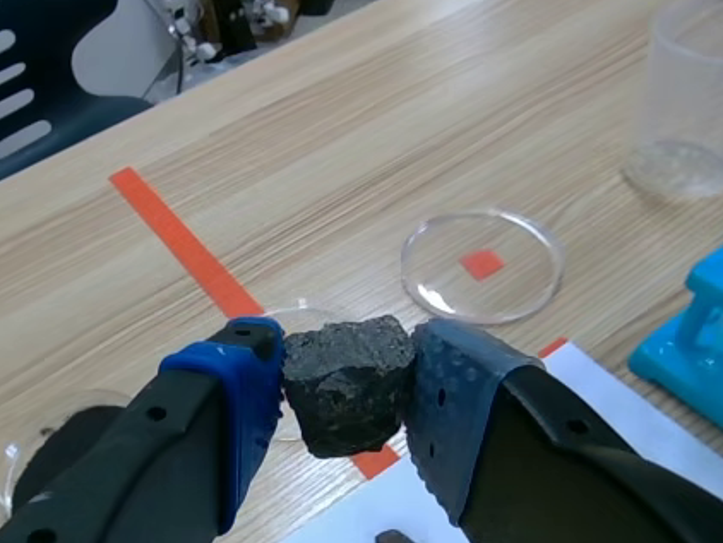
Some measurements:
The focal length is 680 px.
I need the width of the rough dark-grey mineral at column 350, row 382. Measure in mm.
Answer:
Roughly 24 mm.
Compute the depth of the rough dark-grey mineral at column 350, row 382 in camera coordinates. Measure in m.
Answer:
Maybe 0.129 m.
